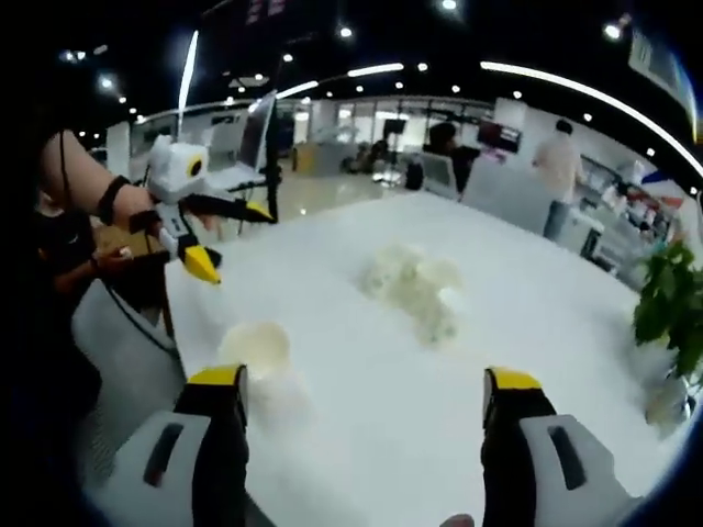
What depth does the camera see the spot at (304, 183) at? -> About 4.43 meters from the camera.
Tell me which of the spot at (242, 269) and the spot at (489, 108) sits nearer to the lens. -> Going with the spot at (242, 269).
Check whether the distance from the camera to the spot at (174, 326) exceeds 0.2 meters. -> Yes.
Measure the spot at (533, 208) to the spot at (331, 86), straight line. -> It comes to 5.54 meters.
